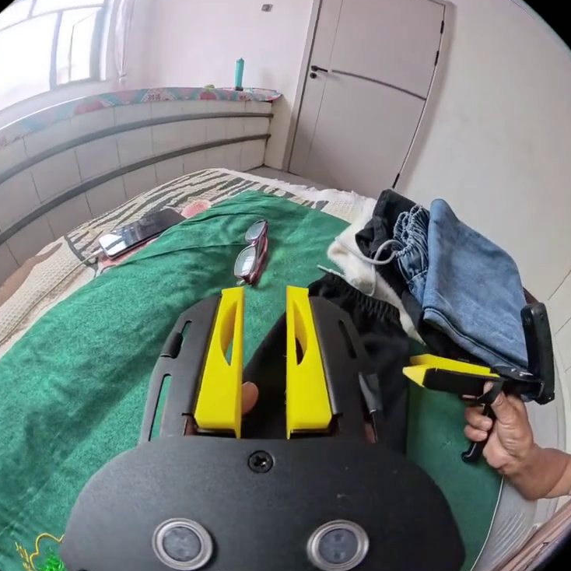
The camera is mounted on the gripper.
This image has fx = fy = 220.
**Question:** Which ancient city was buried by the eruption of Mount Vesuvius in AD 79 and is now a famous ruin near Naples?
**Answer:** Pompeii

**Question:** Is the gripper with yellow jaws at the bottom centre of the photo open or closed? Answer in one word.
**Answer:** Open

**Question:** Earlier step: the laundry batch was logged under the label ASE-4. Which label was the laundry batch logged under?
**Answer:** The laundry batch was logged under the label ASE-4.

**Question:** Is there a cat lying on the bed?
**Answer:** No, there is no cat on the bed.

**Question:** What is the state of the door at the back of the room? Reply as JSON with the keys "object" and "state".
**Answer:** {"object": "door", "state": "shut"}

**Question:** Say whether the spot at pixel column 172, row 269 sits closer to the lens than the spot at pixel column 158, row 179 does. Answer yes or no.
**Answer:** Yes.

**Question:** Give me the range from the camera to the phone at pixel column 133, row 232. No need to be exact.
**Answer:** Approx. 39 centimetres.

**Question:** What is the Euclidean distance between the spot at pixel column 186, row 159 and the phone at pixel column 133, row 232? No need to be exact.
**Answer:** Approx. 123 centimetres.

